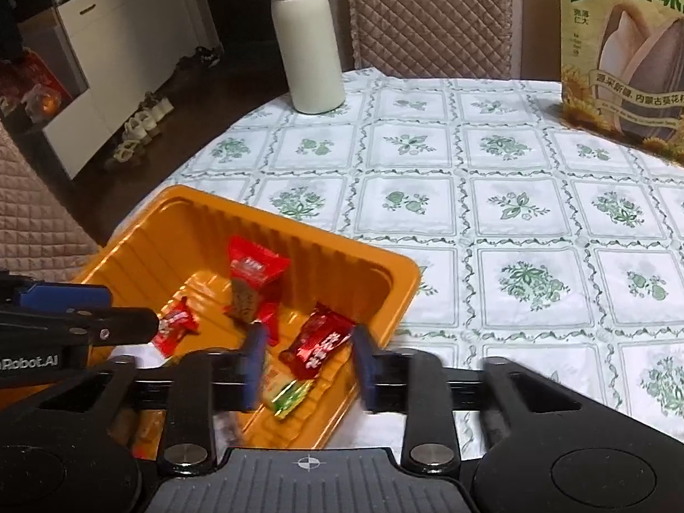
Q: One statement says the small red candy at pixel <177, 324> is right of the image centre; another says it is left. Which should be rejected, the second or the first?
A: The first
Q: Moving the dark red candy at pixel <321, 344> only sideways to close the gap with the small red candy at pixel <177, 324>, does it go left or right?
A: Left
